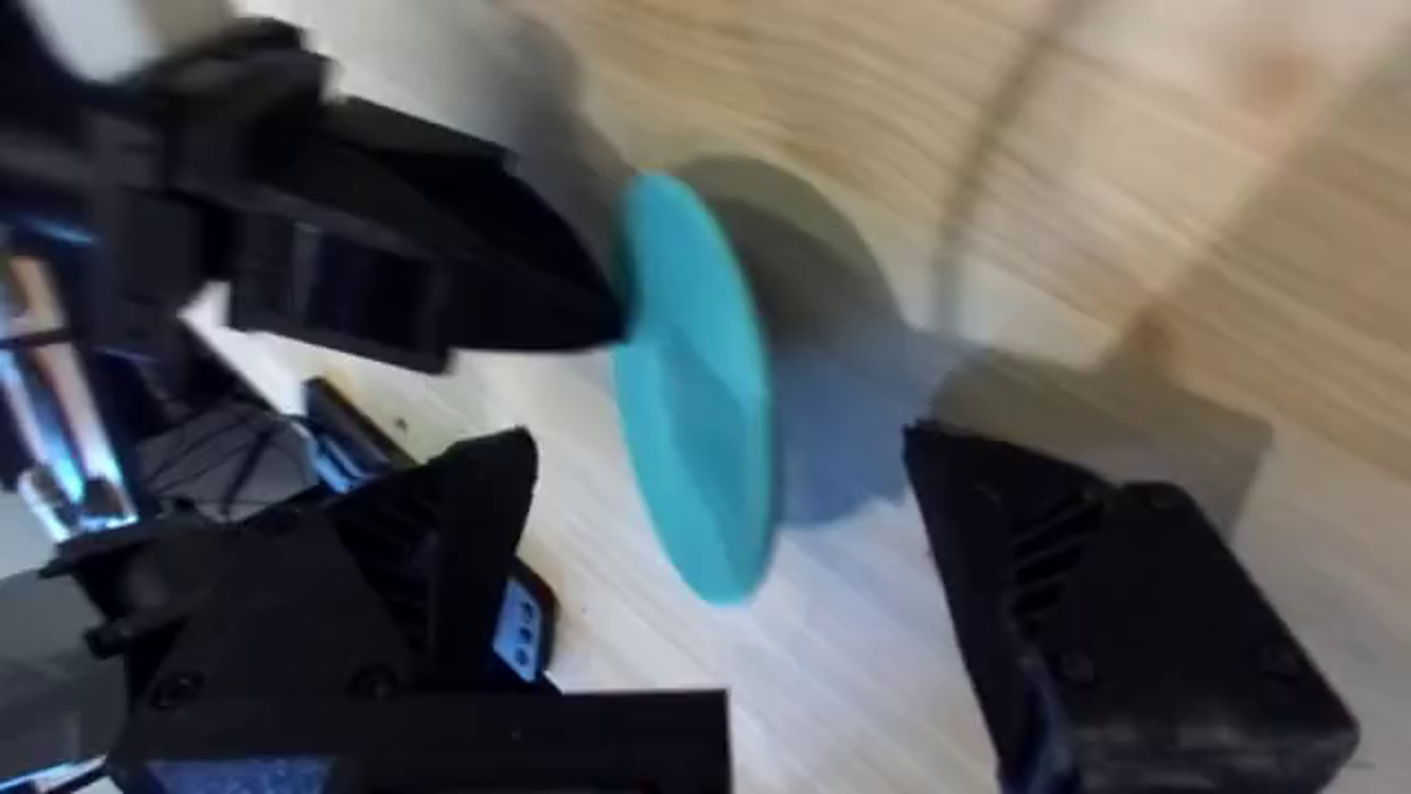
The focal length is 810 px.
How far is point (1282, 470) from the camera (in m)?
0.158
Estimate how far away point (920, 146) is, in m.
0.180
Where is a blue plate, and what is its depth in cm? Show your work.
Pixel: (688, 362)
Endpoints: (661, 174), (725, 602)
Span in pixels = √((725 − 661)² + (602 − 174)²) = 433 px
Real span ≈ 11.0 cm
Distance = focal length × real span / span in pixels = 810 × 11.0 / 433 = 20.6 cm
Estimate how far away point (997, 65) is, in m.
0.163
